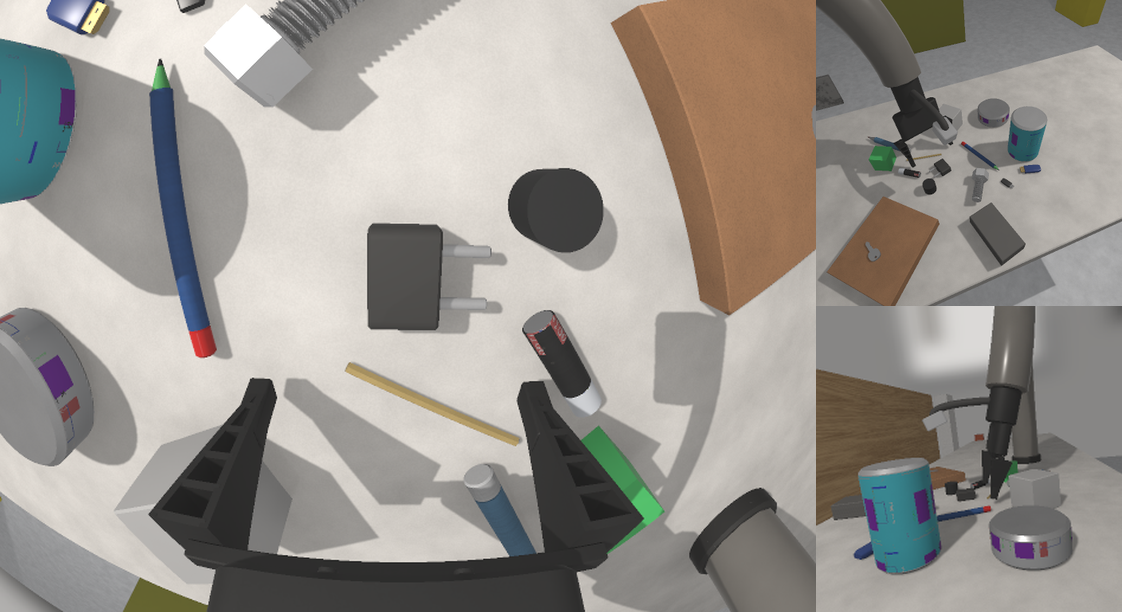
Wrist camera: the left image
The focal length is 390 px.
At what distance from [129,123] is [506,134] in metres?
0.15

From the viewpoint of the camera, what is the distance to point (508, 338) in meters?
0.15

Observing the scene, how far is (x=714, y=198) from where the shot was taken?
0.11 meters

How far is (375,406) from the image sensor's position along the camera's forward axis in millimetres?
161

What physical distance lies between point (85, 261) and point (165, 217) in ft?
0.20

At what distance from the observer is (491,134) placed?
12.8 cm

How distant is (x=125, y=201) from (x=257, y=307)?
0.248 ft

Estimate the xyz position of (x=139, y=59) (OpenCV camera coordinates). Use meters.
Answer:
(-0.110, -0.101, 0.111)

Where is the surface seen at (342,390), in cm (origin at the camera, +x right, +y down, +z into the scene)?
(-2.8, 3.5, 15.9)

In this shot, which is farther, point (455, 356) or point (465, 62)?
point (455, 356)

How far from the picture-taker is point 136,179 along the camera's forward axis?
127 millimetres

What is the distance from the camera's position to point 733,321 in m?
0.15

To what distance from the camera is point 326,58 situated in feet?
0.39

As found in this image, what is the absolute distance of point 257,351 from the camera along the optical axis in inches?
5.99

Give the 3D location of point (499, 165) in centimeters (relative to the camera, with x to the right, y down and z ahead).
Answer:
(3.3, -5.1, 13.2)

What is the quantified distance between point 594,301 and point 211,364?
0.17 m

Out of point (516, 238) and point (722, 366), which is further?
point (722, 366)

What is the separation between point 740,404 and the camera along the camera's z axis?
17.3cm

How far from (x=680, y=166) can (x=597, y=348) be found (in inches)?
3.37

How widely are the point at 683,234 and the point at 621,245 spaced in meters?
0.04
